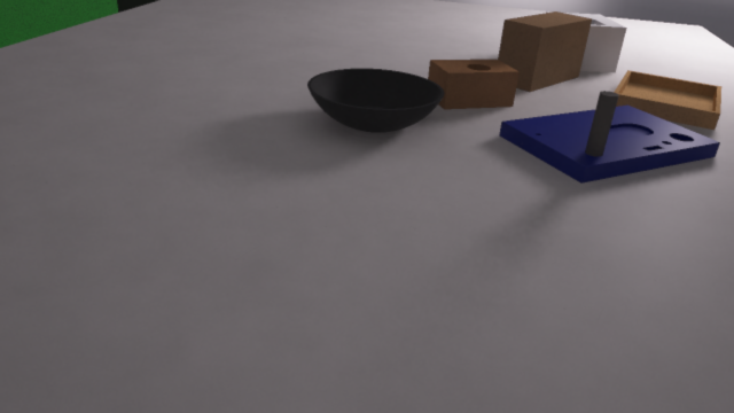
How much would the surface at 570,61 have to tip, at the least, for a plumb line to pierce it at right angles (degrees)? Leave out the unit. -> 90
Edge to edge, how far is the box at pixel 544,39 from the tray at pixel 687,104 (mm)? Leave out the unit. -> 55
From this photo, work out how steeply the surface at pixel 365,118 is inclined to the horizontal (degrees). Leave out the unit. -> 54
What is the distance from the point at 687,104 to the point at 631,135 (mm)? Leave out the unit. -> 176
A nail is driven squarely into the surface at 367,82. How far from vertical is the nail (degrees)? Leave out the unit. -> 55
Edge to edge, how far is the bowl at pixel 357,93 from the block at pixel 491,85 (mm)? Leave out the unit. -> 24
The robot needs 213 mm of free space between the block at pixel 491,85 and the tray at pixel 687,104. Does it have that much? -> Nope.
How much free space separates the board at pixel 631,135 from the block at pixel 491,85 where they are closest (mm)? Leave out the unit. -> 67
